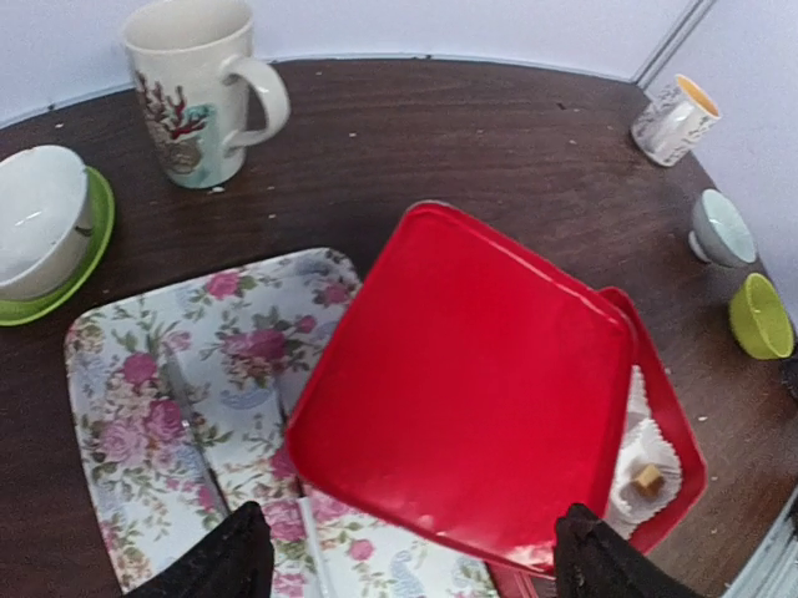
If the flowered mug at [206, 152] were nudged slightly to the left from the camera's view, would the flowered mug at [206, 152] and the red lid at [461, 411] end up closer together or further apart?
further apart

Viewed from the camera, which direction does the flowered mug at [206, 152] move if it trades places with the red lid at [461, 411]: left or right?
right

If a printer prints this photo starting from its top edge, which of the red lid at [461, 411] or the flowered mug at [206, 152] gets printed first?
the flowered mug

